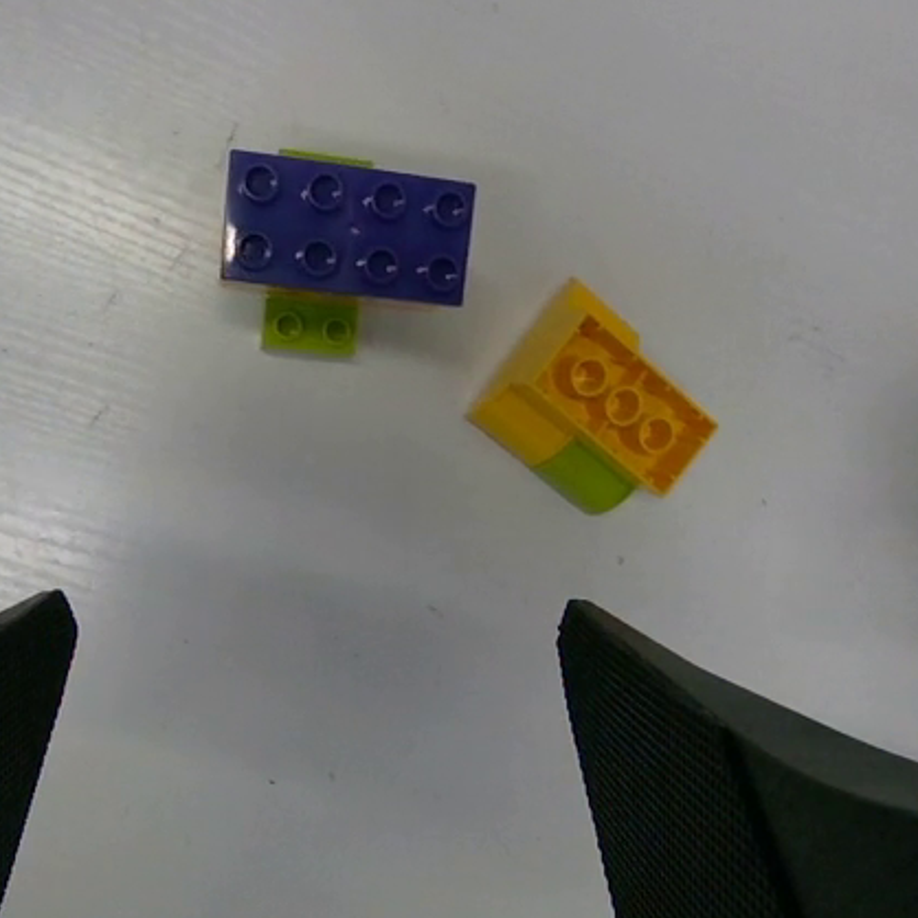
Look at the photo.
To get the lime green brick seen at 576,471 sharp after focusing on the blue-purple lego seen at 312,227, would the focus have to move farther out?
Yes
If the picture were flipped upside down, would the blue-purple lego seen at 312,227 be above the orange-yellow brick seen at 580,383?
No
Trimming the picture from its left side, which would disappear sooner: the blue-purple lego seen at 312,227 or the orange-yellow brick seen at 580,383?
The blue-purple lego
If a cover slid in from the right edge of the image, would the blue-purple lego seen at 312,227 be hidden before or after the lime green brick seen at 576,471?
After
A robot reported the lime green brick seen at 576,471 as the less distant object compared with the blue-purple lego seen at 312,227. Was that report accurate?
No
